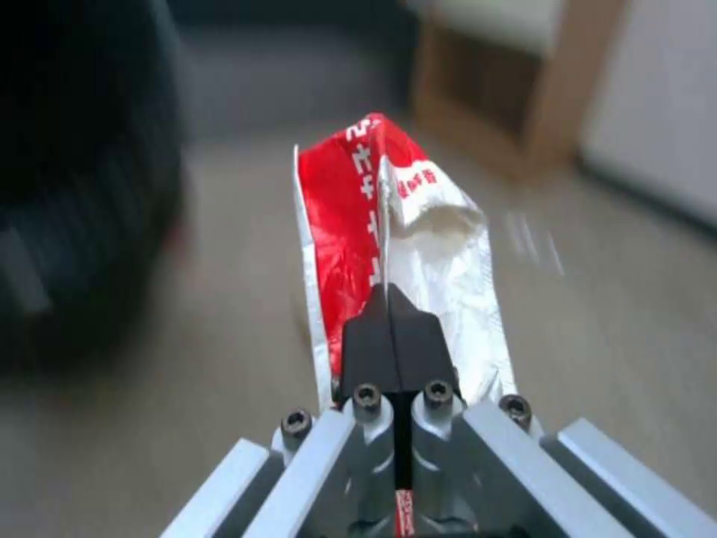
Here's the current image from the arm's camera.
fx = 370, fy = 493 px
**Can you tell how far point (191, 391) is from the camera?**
44.5 centimeters

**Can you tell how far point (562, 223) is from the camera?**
89.8 centimeters

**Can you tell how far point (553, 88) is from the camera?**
85.2 centimeters

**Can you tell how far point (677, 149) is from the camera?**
91.9 centimeters

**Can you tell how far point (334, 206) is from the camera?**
18.9 centimeters

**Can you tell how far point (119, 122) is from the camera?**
25.4 centimeters

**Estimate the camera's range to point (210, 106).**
82.3 centimeters

